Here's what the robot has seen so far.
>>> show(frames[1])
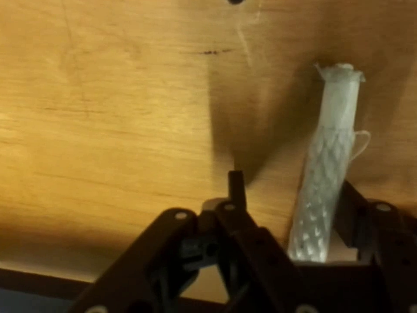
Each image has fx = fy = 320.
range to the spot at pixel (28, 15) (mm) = 159
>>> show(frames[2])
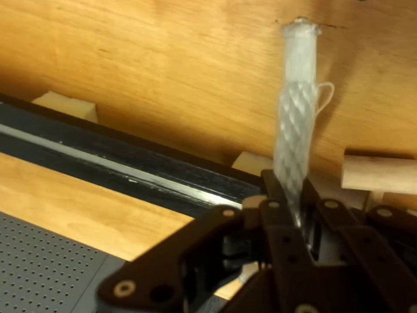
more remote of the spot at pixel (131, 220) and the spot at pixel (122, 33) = spot at pixel (131, 220)
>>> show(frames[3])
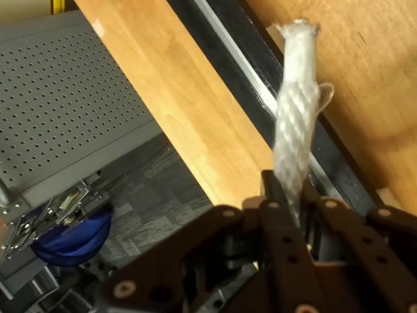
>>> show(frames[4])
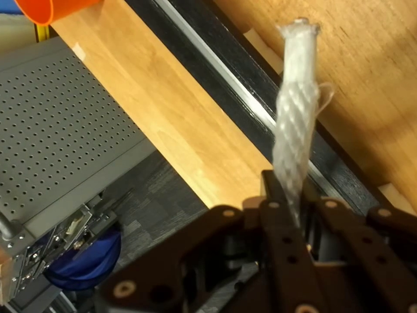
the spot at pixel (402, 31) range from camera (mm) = 241
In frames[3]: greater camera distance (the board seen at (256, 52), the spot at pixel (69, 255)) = spot at pixel (69, 255)
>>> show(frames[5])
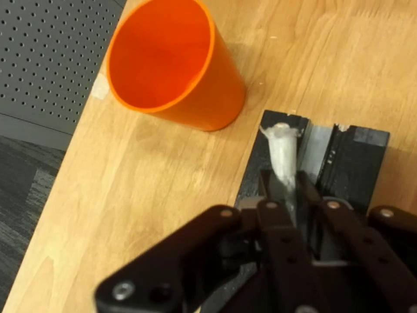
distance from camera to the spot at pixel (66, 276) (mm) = 300
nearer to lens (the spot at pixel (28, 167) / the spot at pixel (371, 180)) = spot at pixel (371, 180)
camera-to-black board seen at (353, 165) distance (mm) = 158
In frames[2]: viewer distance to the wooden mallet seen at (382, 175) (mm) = 252
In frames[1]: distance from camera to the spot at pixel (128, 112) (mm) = 173
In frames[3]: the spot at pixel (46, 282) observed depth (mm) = 3669
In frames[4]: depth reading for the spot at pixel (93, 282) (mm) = 2543
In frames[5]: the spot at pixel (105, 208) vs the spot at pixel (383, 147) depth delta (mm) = 143
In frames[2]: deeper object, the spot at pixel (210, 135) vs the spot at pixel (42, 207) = spot at pixel (42, 207)
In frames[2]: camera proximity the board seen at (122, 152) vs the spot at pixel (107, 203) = board seen at (122, 152)
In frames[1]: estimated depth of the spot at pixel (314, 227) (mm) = 145
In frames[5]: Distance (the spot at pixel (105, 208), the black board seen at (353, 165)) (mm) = 221
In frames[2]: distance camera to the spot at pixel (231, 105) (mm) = 287
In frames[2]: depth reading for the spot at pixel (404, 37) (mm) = 213
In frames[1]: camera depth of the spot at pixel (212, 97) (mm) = 156
